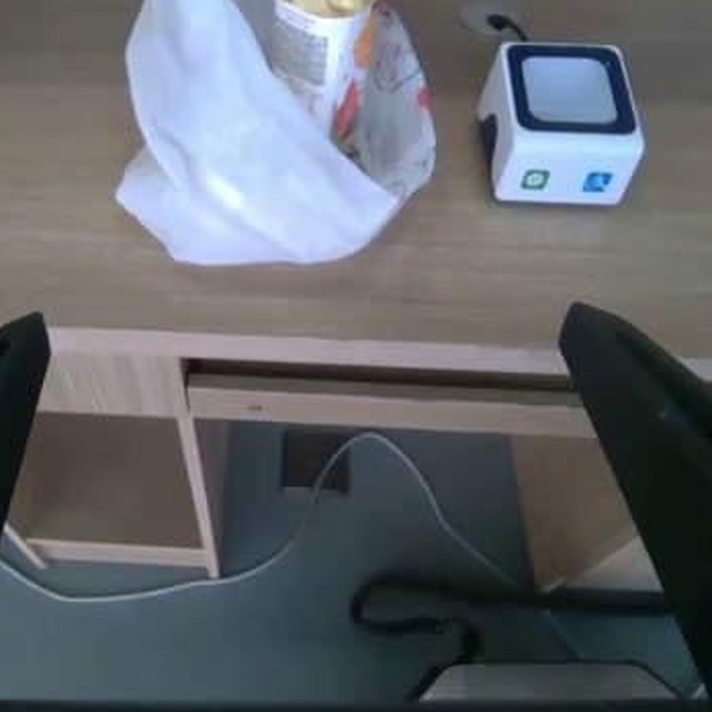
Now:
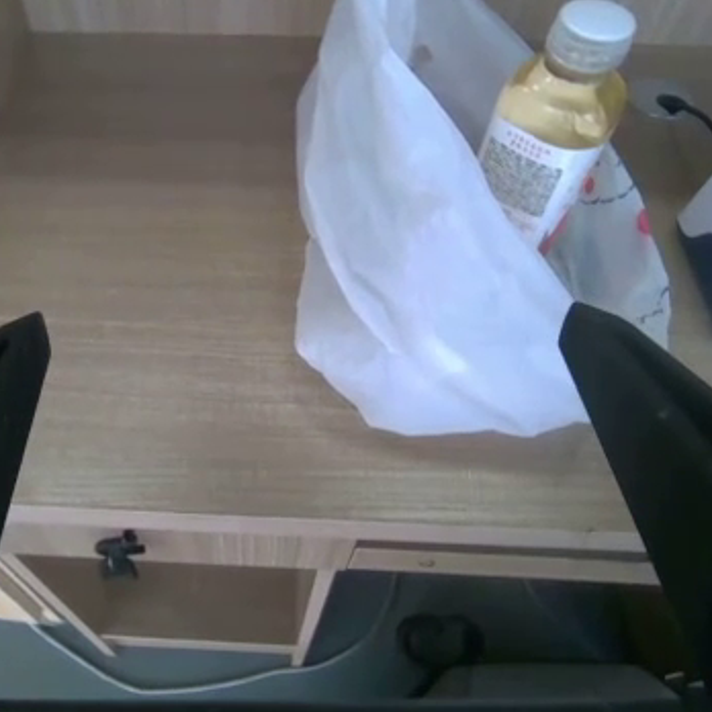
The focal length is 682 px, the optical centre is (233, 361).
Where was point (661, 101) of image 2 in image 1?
[491, 20]
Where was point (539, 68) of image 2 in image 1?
out of view
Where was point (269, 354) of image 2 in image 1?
[102, 211]
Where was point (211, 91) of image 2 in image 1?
[94, 12]
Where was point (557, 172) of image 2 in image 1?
[324, 40]
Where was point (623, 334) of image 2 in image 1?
on the gripper
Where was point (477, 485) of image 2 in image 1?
[262, 306]
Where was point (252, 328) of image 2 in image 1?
[94, 192]
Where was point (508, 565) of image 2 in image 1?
[326, 407]
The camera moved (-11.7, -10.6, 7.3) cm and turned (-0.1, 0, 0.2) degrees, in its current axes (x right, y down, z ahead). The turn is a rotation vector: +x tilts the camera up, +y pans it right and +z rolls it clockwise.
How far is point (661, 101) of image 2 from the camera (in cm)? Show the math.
In image 1: (491, 20)
Lens distortion: too large to triangulate
Estimated depth ~ 56.0 cm
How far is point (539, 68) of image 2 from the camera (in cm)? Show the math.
In image 1: out of view, so can't triangulate
Estimated depth ~ 35.1 cm
